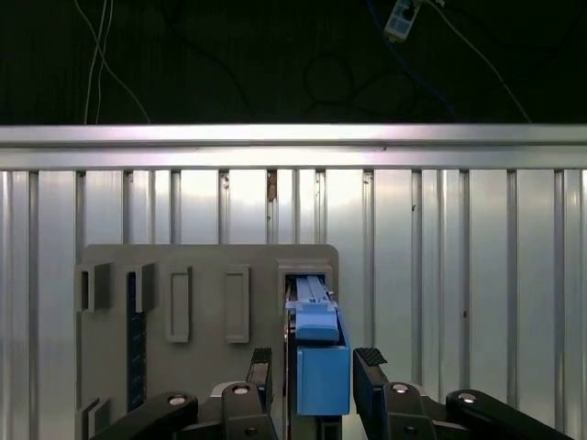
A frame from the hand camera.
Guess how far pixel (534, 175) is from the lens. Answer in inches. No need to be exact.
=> 12 inches
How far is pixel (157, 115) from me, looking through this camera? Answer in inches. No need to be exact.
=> 44 inches
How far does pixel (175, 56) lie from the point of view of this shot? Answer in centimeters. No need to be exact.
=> 112 centimeters
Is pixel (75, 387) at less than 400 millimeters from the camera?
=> yes
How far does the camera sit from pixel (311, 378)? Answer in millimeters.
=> 139 millimeters
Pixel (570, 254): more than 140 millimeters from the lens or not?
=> yes
